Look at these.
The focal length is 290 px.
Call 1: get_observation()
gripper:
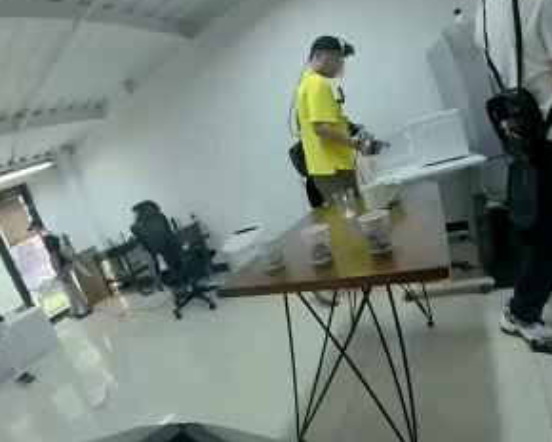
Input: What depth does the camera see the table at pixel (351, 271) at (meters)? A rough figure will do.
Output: 0.7
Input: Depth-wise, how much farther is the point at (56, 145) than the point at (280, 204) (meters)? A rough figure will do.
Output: 0.8
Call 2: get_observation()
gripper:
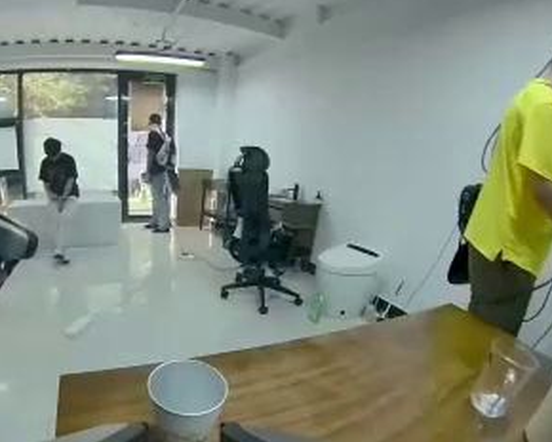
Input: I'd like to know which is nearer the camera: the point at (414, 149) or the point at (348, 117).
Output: point at (414, 149)
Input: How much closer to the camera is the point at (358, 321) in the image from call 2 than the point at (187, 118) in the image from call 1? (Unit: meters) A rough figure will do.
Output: 1.1
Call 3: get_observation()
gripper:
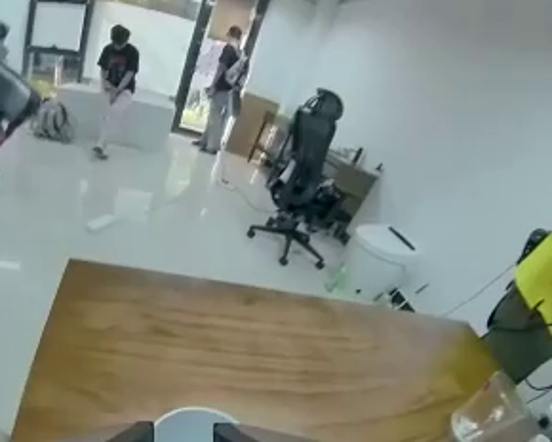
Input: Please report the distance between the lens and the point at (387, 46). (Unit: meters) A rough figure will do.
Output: 3.1
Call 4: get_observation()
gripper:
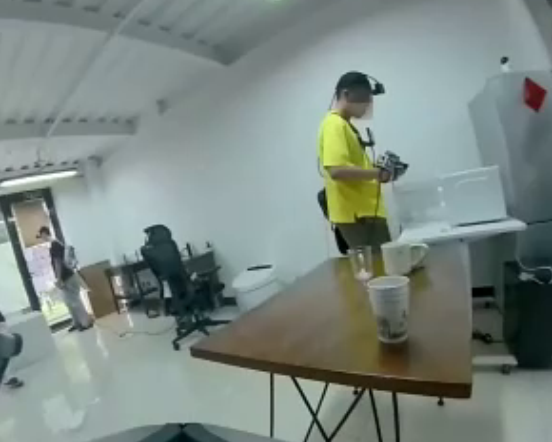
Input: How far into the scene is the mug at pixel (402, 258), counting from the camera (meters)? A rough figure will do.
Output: 0.9
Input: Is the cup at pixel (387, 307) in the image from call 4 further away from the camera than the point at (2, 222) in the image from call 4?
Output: no
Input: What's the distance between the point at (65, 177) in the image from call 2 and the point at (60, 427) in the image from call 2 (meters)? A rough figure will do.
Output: 3.4
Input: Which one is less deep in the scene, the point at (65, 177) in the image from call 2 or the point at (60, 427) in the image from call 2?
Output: point at (60, 427) in the image from call 2
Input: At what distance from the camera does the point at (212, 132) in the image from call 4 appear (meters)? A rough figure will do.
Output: 3.4
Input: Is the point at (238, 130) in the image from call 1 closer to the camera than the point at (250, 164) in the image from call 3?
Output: yes
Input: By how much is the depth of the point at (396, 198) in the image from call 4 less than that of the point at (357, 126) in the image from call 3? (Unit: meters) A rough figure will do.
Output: 1.4
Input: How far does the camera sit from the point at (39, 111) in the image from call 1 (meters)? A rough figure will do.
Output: 2.8
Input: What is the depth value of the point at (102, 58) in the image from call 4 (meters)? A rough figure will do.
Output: 2.3
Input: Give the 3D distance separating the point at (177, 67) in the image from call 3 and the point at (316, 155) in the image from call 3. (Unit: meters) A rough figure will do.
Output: 3.4
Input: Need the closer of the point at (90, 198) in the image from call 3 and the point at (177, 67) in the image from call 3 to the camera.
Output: point at (90, 198) in the image from call 3
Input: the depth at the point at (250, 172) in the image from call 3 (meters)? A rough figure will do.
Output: 4.0
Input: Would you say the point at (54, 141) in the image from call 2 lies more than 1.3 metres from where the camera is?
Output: yes
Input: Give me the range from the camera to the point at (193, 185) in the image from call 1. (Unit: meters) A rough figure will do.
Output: 3.5
